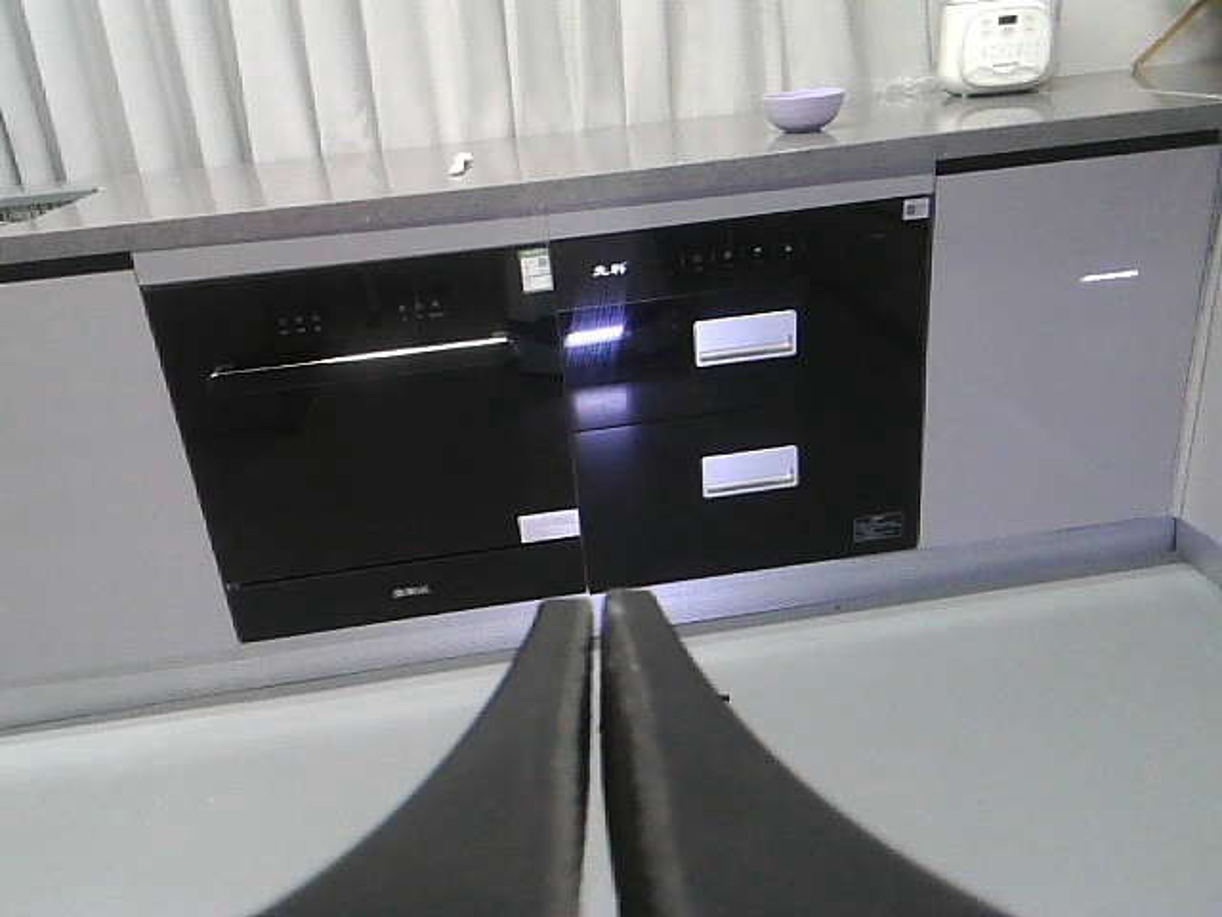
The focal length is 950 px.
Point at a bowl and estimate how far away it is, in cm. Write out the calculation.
Location: (802, 109)
Edges: (766, 110), (839, 110)
Size in the image = 839 - 766 = 73 px
Real size ~ 11.2 cm
Depth = focal length * real size / size in the image = 950 * 11.2 / 73 = 145.8 cm
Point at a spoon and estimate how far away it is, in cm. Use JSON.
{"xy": [457, 163], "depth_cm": 154.0}
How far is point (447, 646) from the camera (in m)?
1.65
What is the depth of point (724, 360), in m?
1.50
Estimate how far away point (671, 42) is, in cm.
190.6
